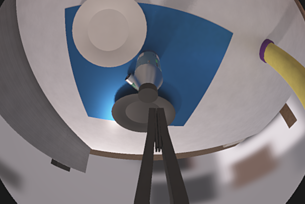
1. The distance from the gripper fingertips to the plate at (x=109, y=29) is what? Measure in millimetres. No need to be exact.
Distance is 210 millimeters.
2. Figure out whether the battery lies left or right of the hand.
Going by the photo, left.
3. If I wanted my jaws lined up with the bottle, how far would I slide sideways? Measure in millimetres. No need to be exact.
Approximately 9 millimeters left.
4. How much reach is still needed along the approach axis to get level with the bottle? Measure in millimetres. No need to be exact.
Roughly 69 millimeters ahead of the tips.
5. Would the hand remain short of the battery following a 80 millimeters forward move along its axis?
Yep.
